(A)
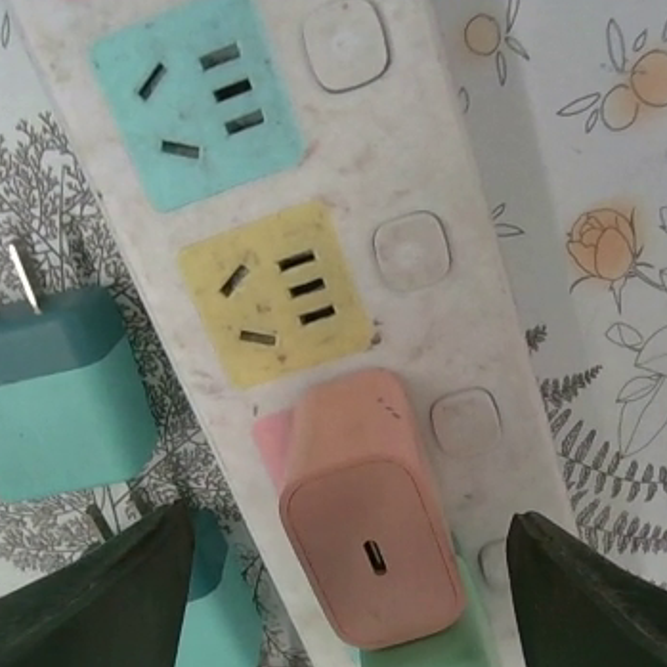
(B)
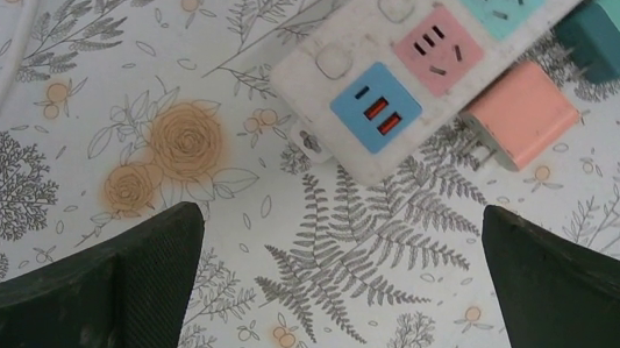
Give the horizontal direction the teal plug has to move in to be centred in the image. Left
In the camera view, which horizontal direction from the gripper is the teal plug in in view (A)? Left
